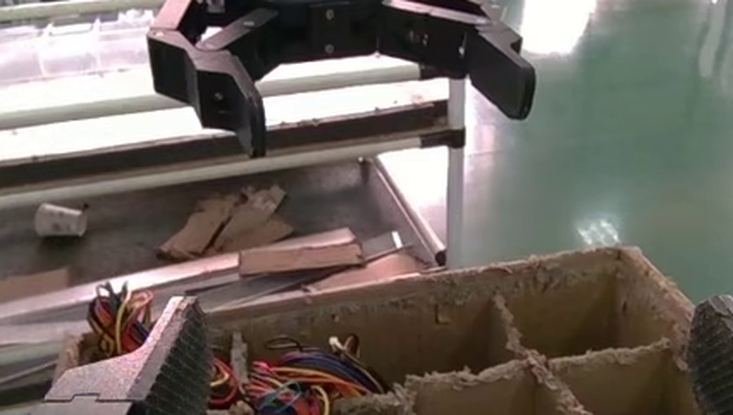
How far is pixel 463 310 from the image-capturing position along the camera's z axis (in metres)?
0.534

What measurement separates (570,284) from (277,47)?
30.0 cm

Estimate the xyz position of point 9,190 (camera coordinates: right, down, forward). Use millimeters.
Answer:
(-503, -23, 1081)

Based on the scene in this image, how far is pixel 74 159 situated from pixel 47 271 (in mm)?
545

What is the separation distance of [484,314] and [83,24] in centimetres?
126.0

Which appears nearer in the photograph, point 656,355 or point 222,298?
point 656,355

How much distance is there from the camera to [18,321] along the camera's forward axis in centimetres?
136.5

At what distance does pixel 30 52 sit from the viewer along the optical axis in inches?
56.04

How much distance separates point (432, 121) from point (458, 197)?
0.490ft

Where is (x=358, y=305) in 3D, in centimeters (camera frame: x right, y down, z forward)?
(-0.5, 6.8, 51.3)

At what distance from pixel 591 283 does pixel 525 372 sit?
120mm

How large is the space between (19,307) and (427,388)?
3.839 feet

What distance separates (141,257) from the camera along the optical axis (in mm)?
1570

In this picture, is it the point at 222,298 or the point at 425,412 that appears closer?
the point at 425,412

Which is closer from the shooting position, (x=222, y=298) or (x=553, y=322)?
(x=553, y=322)

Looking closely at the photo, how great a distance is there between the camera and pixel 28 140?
1127mm

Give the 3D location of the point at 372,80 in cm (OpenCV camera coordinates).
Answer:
(1.0, -18.5, 112.4)

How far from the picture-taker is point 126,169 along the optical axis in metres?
1.102

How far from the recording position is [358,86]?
123.7 cm

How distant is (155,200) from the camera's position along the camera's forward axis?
178.8 cm

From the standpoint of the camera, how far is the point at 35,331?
132.7 centimetres
